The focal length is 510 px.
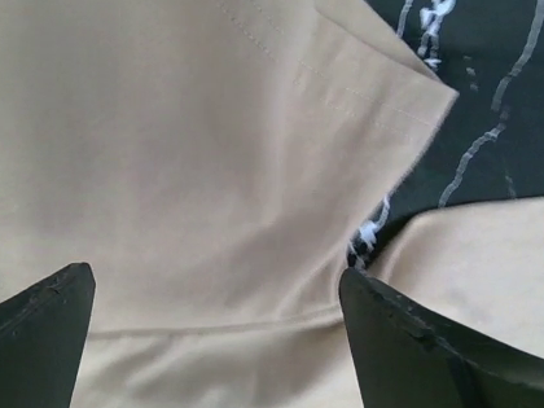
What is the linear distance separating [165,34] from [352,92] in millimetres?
69

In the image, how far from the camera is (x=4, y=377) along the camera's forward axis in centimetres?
8.6

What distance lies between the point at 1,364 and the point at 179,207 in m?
0.095

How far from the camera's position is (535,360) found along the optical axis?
87mm

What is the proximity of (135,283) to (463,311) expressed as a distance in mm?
151

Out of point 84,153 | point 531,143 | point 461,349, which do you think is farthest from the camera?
point 531,143

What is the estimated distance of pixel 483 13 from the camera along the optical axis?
0.193m

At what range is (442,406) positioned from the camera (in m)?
0.086

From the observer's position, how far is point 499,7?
0.637ft

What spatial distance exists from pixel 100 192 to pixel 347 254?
10.0 cm

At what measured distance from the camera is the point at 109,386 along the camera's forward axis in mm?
188

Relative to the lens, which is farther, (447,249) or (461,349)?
(447,249)

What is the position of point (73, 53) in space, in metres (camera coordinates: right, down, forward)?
(-0.060, -0.045, 0.147)

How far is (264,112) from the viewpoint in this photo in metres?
0.175

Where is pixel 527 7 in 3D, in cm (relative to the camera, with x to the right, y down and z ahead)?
(9.5, -7.3, 19.8)

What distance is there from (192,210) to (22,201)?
56 millimetres

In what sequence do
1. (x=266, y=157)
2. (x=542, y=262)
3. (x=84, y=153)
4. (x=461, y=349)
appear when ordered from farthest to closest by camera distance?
(x=542, y=262) > (x=266, y=157) > (x=84, y=153) > (x=461, y=349)

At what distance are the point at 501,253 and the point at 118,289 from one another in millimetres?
169

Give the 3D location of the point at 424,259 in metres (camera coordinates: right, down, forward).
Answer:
(0.064, 0.024, 0.221)

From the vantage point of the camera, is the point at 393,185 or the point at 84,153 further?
the point at 393,185

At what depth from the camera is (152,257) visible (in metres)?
0.177

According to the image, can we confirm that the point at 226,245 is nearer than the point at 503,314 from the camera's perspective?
Yes

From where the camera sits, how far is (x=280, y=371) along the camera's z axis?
214 millimetres
